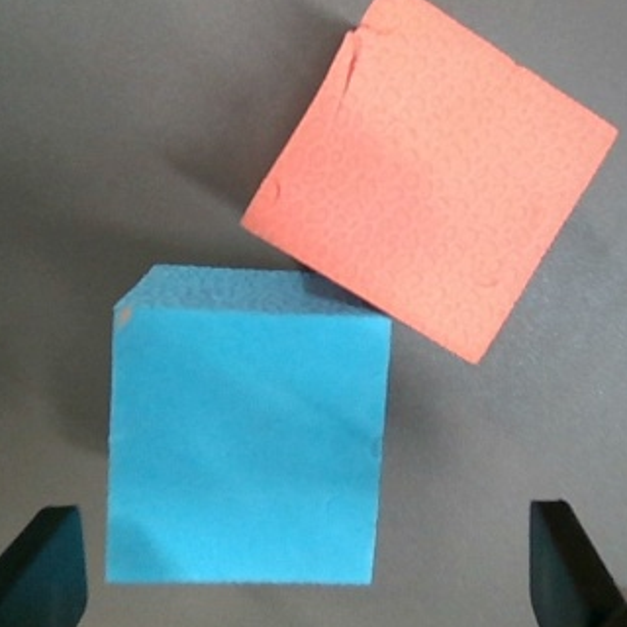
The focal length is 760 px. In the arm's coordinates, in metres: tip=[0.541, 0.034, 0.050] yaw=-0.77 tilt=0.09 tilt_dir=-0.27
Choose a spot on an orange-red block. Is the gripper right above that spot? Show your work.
Orange-red block: pixel (432, 167)
Where the gripper would land: (309, 515)
Gap right in the picture ≈ 0.027 m
Gap up in the picture ≈ 0.075 m
Picture right, in the arm's axes = (cos(yaw), sin(yaw)) = (cos(-0.77), sin(-0.77)) = (0.718, -0.696)
Picture up, in the arm's axes = (-sin(yaw), cos(yaw)) = (0.696, 0.718)
Move = gap right × picture right + gap up × picture up = 0.027 × (0.718, -0.696) + 0.075 × (0.696, 0.718) = (0.072, 0.035) m
Target = tip + move = (0.541, 0.034) + (0.072, 0.035) = (0.613, 0.069) m
Distance to move = √(0.072² + 0.035²) = 0.080 m
Lined up (within 0.02 m)? 0.080 ≥ 0.02, so no
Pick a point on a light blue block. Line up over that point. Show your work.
Light blue block: pixel (247, 426)
Where the gripper would land: (309, 515)
Gap right in the picture ≈ -0.013 m
Gap up in the picture ≈ 0.021 m
Picture right, in the arm's axes = (cos(yaw), sin(yaw)) = (cos(-0.77), sin(-0.77)) = (0.718, -0.696)
Picture up, in the arm's axes = (-sin(yaw), cos(yaw)) = (0.696, 0.718)
Move = gap right × picture right + gap up × picture up = -0.013 × (0.718, -0.696) + 0.021 × (0.696, 0.718) = (0.005, 0.024) m
Target = tip + move = (0.541, 0.034) + (0.005, 0.024) = (0.546, 0.058) m
Distance to move = √(0.005² + 0.024²) = 0.025 m
Lined up before moving (within 0.02 m)? 0.025 ≥ 0.02, so no
